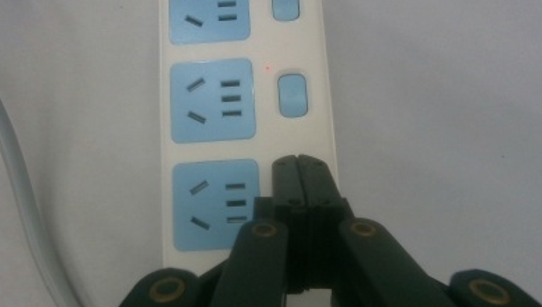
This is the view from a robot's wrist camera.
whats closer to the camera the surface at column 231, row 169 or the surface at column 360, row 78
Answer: The surface at column 231, row 169
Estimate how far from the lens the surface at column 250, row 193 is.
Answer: 11.7 centimeters
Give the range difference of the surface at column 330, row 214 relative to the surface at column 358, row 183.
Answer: -6.9 centimeters
